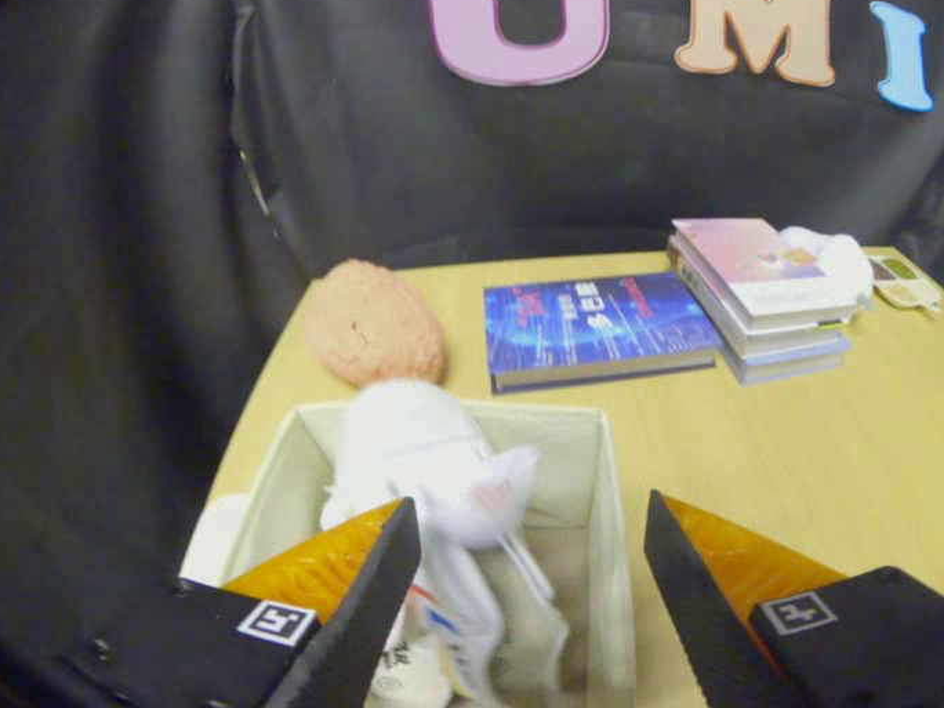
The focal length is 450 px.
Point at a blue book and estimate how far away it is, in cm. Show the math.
Pixel: (595, 329)
Edges: (486, 341), (710, 319)
Size in the image = sqrt((710 - 486)^2 + (341 - 319)^2) = 225 px
Actual size ≈ 26.1 cm
Distance from the camera = focal length * actual size / size in the image = 450 * 26.1 / 225 = 52.2 cm
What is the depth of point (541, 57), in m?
0.571
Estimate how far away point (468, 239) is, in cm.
78.6
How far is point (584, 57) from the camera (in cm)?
57.3
